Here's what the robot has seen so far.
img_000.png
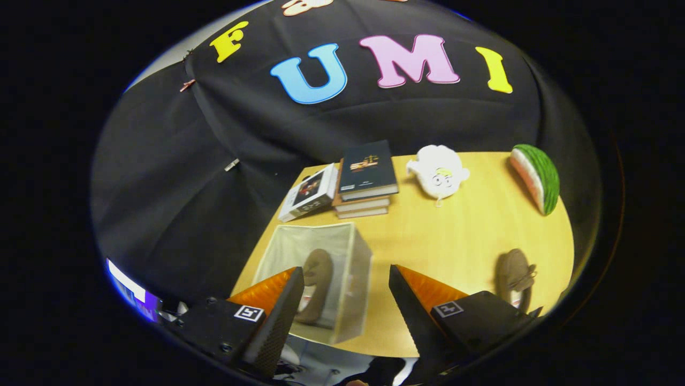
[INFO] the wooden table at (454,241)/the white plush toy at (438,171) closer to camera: the wooden table
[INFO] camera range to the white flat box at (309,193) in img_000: 57.6 centimeters
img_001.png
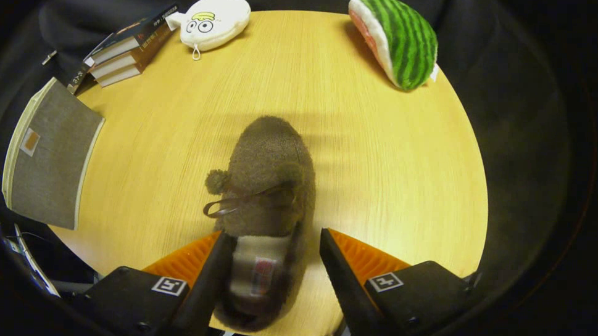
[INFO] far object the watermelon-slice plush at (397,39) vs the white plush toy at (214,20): the white plush toy
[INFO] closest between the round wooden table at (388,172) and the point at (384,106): the round wooden table at (388,172)
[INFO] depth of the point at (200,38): 27.5 centimeters
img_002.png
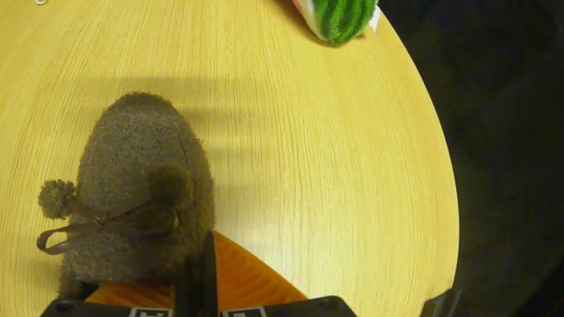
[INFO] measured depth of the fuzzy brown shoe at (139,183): 11.9 centimeters
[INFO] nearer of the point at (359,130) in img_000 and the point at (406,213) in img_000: the point at (406,213) in img_000
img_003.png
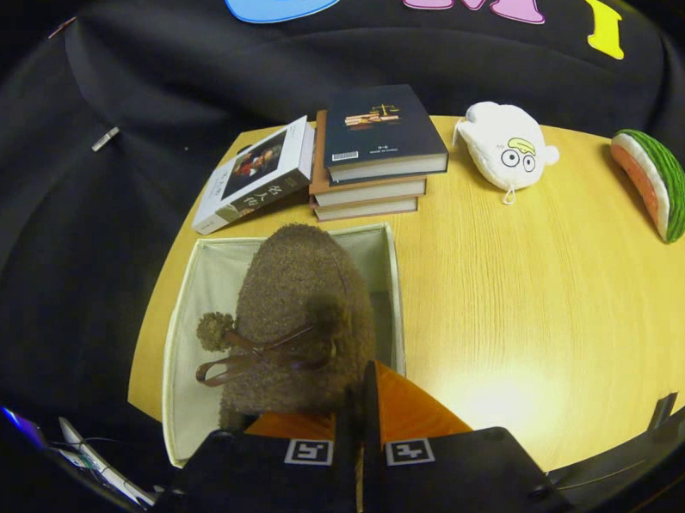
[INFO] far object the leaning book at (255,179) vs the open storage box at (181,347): the leaning book
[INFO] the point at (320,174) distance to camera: 39.5 centimeters
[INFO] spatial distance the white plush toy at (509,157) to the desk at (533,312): 26.6 centimeters
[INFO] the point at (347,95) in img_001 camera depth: 27.8 centimeters
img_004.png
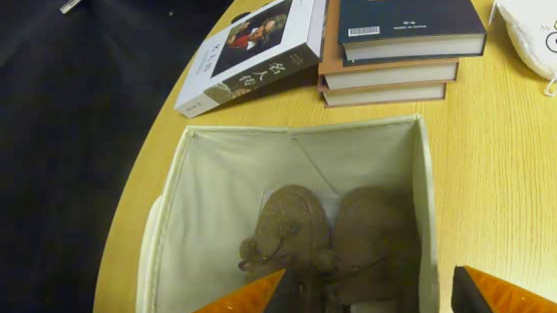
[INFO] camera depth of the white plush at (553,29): 27.7 centimeters
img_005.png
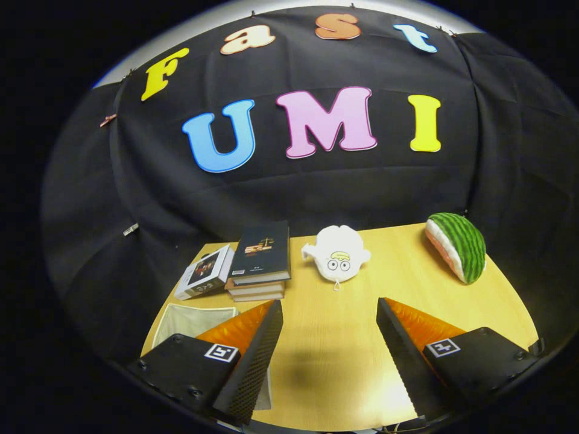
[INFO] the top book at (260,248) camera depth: 57.2 centimeters
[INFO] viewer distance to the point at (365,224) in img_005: 81.4 centimeters
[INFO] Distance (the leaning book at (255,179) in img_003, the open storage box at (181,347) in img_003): 31.2 centimeters
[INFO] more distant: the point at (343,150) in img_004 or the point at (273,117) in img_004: the point at (273,117) in img_004
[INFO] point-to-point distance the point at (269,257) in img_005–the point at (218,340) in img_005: 44.0 centimeters
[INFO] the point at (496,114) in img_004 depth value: 34.6 centimeters
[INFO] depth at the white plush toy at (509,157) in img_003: 35.3 centimeters
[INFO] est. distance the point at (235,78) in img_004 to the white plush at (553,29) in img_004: 43.3 centimeters
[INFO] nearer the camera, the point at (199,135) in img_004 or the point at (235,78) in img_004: the point at (199,135) in img_004
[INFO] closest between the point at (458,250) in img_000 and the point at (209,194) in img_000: the point at (458,250) in img_000
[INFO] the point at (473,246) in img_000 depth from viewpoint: 33.9 centimeters
